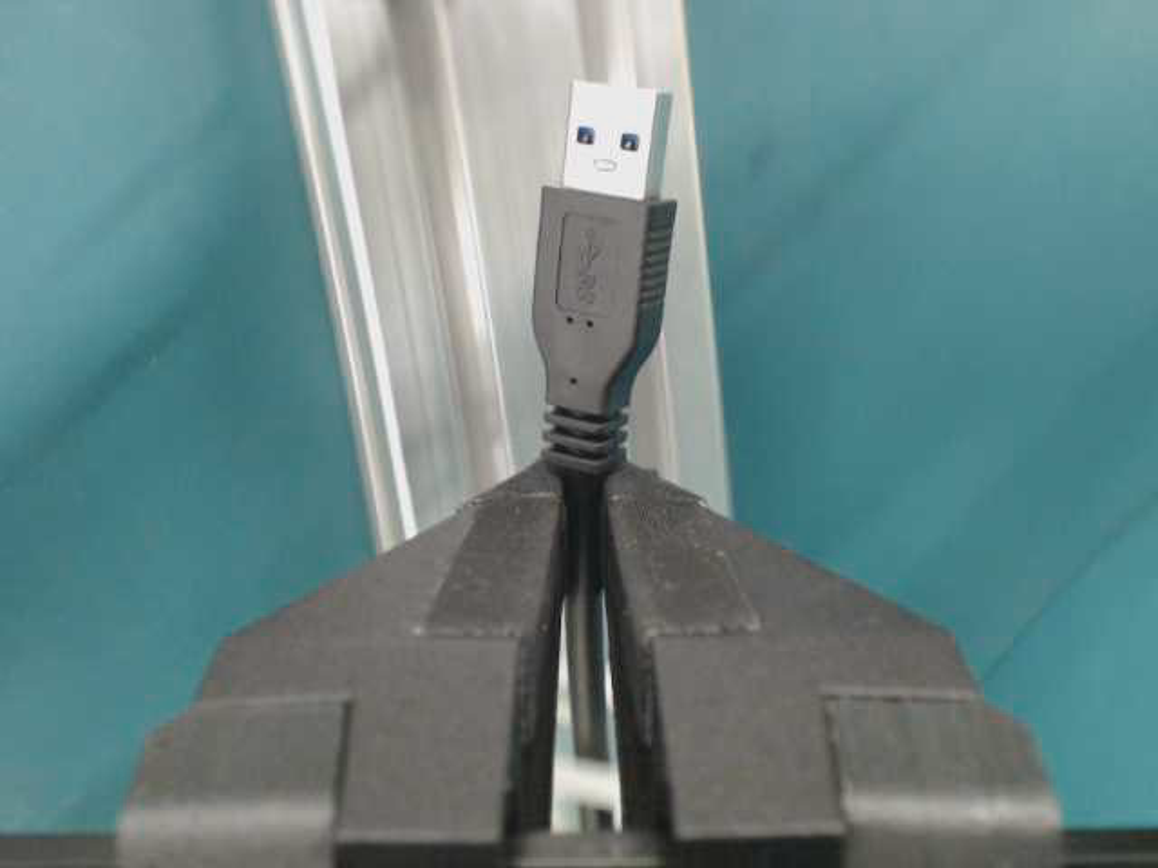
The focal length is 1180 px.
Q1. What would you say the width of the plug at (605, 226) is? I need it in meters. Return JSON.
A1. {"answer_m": 0.014}

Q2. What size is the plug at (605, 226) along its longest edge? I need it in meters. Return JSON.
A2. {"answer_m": 0.042}

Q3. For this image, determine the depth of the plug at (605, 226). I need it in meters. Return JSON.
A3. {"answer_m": 0.126}

